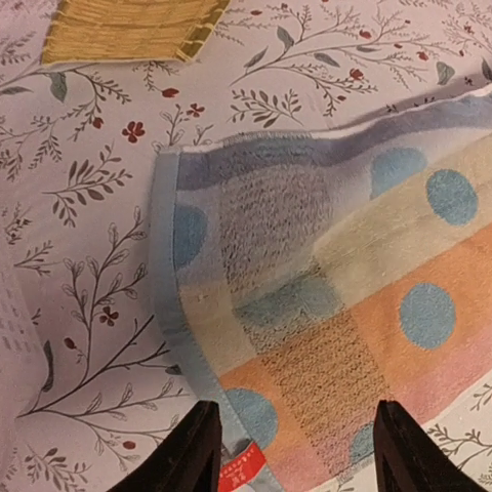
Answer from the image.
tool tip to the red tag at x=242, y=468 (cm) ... 11
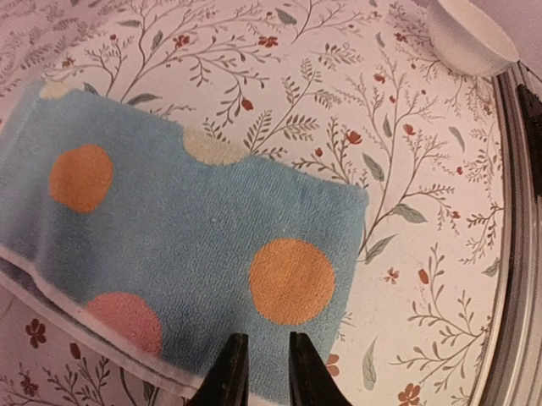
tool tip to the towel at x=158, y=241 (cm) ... 8
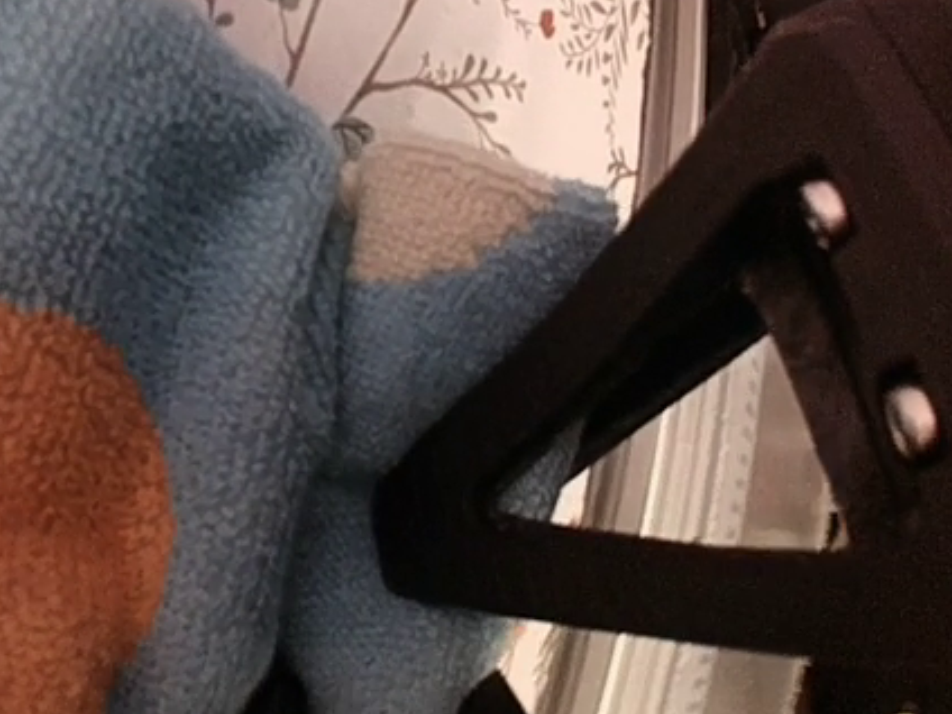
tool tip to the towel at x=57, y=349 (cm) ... 6
